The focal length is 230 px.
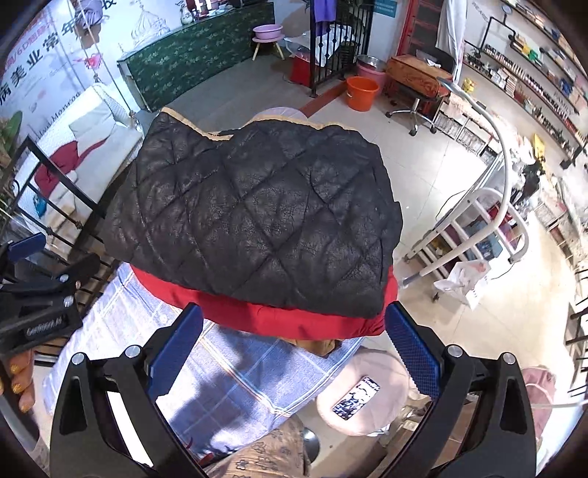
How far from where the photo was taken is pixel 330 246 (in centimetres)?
19.8

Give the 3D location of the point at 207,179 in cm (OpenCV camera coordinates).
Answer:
(-10.4, -7.6, 26.0)

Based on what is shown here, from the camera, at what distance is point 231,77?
1806mm

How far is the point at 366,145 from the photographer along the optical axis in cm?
24.5

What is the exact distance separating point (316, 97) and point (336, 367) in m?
1.823

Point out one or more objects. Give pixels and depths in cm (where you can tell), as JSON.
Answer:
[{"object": "round pink stool", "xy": [390, 371], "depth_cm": 55.5}, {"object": "orange bucket", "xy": [361, 93], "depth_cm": 145.6}, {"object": "wall poster", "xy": [40, 48]}, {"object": "phone", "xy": [355, 398], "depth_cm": 52.7}]

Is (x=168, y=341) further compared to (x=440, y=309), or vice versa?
(x=440, y=309)

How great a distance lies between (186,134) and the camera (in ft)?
1.004

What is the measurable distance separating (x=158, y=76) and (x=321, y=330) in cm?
245.9

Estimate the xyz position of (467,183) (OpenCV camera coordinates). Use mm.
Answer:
(1316, -427, 1278)

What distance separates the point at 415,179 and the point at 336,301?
4.779 feet

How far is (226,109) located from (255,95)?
285mm

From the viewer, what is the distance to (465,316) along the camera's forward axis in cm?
94.7

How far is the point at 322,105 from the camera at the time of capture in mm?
1647

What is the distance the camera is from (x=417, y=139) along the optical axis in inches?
57.37

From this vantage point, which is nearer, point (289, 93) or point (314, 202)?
point (314, 202)

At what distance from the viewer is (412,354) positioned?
78mm

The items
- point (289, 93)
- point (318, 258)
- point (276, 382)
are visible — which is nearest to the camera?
point (318, 258)
